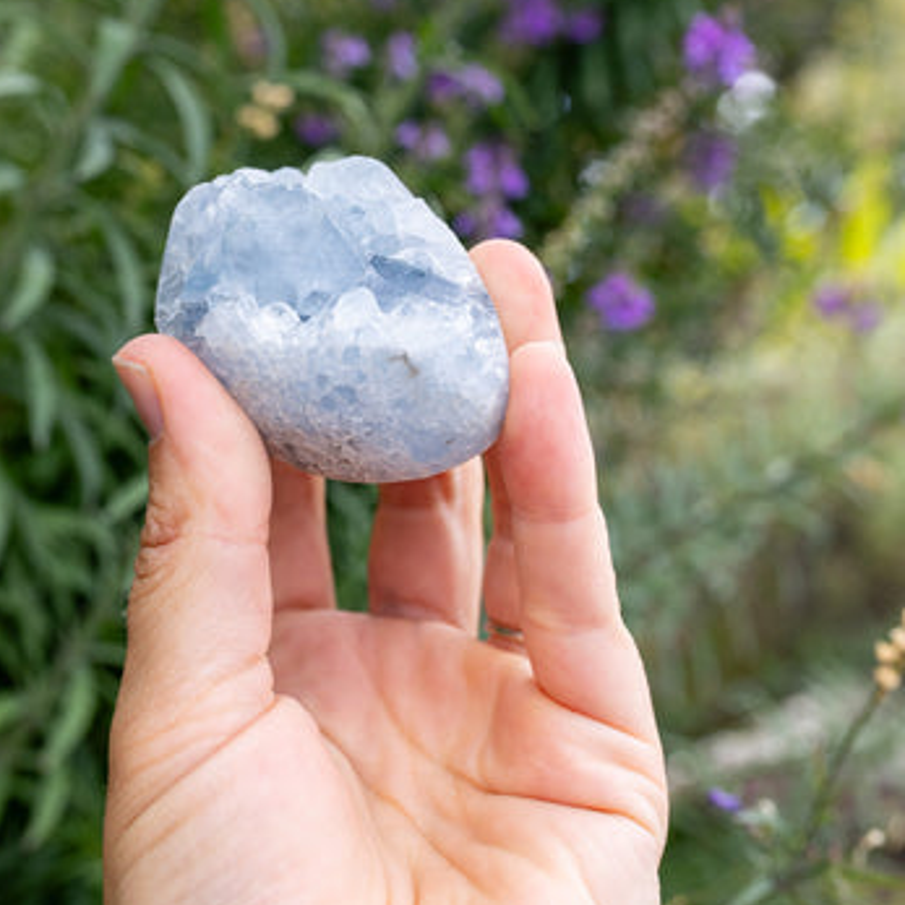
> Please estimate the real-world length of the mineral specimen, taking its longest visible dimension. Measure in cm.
5.8 cm
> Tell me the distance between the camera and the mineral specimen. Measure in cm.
22.5 cm
